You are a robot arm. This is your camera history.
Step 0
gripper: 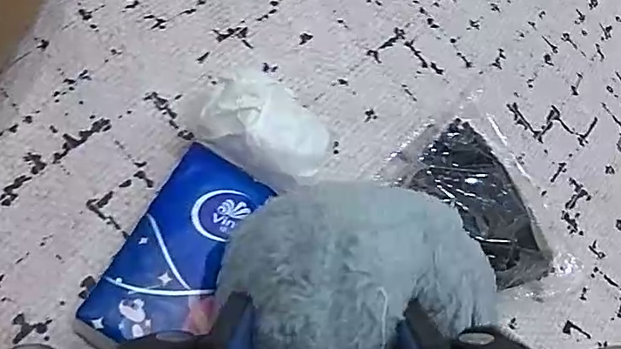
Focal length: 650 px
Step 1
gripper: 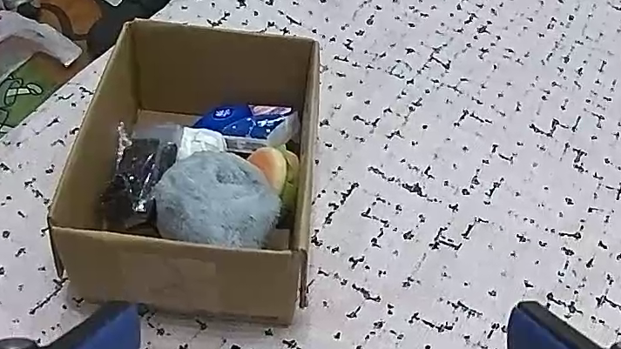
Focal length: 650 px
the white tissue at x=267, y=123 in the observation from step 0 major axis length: 41 mm
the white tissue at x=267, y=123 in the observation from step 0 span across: 27 mm
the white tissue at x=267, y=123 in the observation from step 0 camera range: 195 mm
